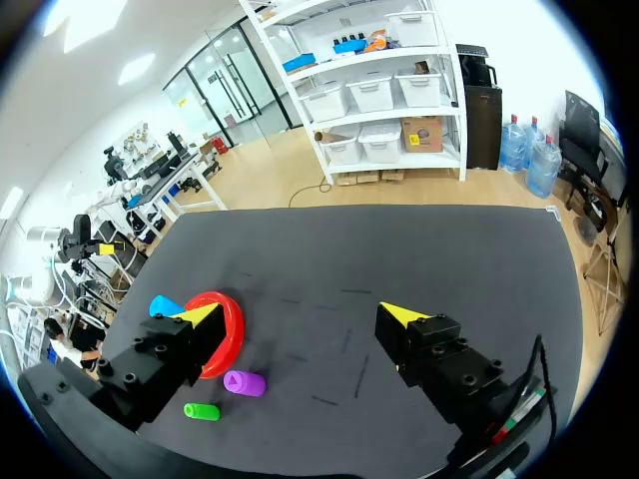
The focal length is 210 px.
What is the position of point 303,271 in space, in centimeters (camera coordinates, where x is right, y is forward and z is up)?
(-0.8, 35.3, -6.5)

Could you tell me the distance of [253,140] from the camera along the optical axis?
12.068 ft

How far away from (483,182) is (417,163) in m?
0.56

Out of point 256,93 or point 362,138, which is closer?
point 362,138

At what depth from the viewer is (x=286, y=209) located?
1.621ft

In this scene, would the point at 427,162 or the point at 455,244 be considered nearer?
the point at 455,244

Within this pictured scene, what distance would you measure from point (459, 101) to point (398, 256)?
121.3 cm

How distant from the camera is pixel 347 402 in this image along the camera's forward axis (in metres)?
0.19

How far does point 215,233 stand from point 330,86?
1.25 metres

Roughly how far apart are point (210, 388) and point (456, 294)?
1.318ft

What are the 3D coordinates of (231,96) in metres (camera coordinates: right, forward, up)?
(-1.404, 3.097, 2.520)

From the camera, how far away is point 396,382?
18.4cm

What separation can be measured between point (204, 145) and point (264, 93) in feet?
4.74

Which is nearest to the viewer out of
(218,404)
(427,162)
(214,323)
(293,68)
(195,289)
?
(214,323)

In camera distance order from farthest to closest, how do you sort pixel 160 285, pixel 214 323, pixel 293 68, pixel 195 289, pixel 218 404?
pixel 293 68 > pixel 160 285 > pixel 195 289 > pixel 218 404 > pixel 214 323

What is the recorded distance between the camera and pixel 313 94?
1.16m

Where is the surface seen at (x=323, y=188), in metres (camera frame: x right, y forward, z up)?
(0.137, 1.747, 0.381)

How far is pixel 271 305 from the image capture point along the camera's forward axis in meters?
0.33

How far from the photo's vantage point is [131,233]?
2.72 metres

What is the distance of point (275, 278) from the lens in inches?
14.44

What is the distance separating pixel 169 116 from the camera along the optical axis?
337.4cm

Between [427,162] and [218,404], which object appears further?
[427,162]

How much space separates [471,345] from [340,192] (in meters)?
1.53
